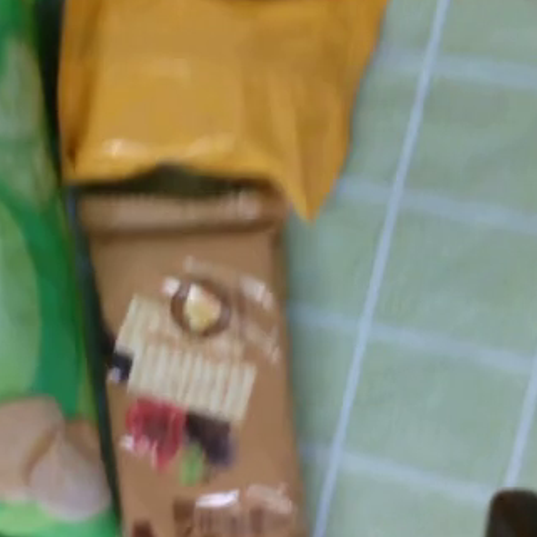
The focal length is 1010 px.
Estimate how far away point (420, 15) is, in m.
0.293
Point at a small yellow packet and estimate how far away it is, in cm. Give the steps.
Position in the image: (201, 79)
Edge pixels: (60, 63), (353, 97)
Apparent size = sqrt((353 - 60)**2 + (97 - 63)**2) = 295 px
Physical size ~ 8.4 cm
Depth = focal length * physical size / apparent size = 1010 * 8.4 / 295 = 28.8 cm
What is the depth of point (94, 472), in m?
0.289
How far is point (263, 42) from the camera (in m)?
0.283
